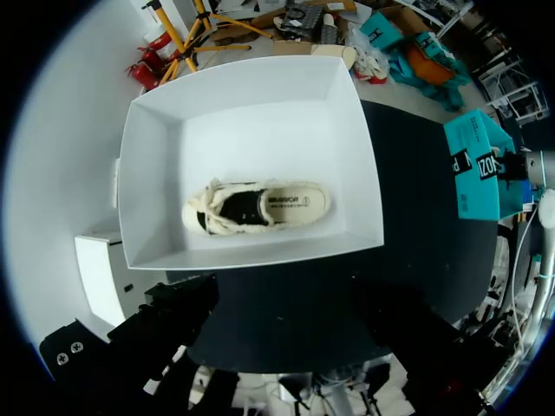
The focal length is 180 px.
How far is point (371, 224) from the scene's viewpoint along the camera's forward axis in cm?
23.1

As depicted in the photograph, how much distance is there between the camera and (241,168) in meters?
0.341

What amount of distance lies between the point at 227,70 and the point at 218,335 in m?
0.540

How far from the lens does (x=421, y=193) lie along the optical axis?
347 mm

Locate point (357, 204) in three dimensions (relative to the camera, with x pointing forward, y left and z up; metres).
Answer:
(0.273, -0.119, 0.014)

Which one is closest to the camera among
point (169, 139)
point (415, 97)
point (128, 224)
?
point (128, 224)

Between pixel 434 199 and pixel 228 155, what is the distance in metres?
0.498

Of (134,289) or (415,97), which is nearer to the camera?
(134,289)

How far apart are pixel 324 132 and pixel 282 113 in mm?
95

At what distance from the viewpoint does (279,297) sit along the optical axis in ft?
1.131

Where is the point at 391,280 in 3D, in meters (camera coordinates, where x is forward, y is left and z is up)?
(0.347, -0.251, -0.155)

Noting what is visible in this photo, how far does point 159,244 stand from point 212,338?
0.844ft

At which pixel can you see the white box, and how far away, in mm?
[157, 156], 310 mm

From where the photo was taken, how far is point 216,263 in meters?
0.225

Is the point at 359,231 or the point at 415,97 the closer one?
the point at 359,231

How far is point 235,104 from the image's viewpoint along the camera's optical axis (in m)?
0.328

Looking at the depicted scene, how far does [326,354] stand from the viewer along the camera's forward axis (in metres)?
0.347

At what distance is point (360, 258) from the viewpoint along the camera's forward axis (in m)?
0.346
